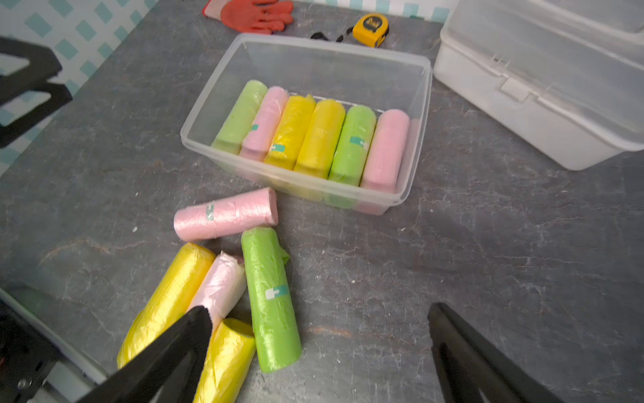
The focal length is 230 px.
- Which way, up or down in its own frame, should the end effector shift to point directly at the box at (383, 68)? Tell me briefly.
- Move the gripper up.
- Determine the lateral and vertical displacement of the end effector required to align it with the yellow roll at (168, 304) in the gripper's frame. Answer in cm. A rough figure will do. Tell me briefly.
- You'd move 18 centimetres to the left and 14 centimetres down.
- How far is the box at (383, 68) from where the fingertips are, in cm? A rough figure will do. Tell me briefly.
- Close to 33 centimetres.
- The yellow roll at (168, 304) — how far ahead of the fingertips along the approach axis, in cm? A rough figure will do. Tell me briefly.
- Approximately 12 centimetres.
